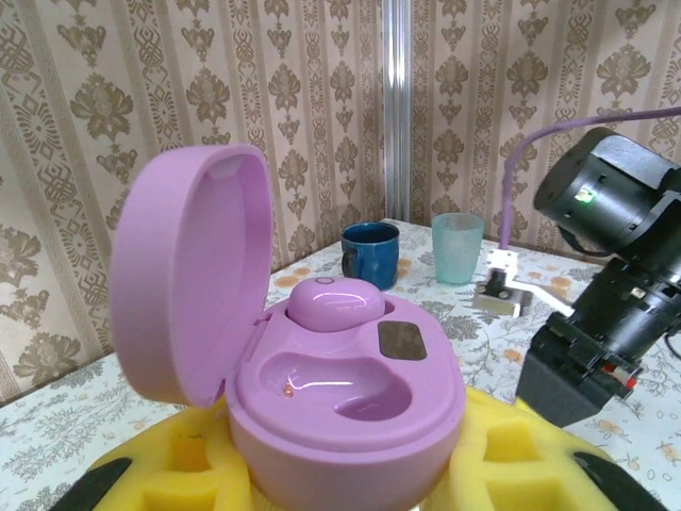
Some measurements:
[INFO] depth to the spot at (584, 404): 285 mm
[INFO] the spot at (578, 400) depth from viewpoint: 287 mm
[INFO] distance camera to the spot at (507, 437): 69 mm
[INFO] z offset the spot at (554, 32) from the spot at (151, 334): 608 mm
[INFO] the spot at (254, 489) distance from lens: 62 mm
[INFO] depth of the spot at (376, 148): 887 mm
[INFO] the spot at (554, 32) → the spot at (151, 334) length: 796 mm
